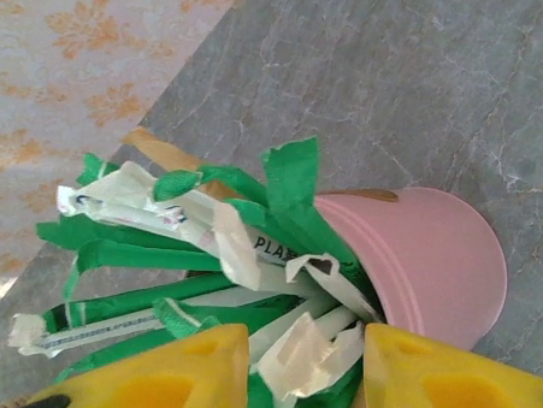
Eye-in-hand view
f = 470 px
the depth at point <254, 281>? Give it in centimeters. roughly 11.6cm
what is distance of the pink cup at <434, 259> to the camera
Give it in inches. roughly 7.5in
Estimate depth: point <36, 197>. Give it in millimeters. roughly 500mm
